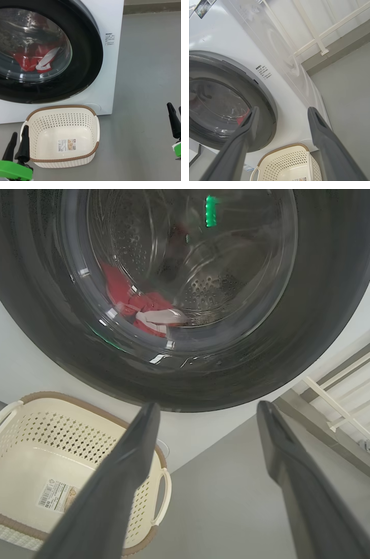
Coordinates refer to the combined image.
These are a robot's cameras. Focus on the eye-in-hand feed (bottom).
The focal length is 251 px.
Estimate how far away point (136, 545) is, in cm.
39.5
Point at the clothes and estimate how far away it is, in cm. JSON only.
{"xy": [136, 302], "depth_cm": 43.9}
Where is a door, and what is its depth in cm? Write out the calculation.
Position in the image: (330, 291)
Edge pixels: (1, 301), (359, 301)
Apparent size = 359 - 1 = 358 px
True size ≈ 48.7 cm
Distance from the camera = focal length · true size / apparent size = 251 · 48.7 / 358 = 34.1 cm
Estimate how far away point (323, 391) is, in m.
1.738
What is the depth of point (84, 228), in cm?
35.9
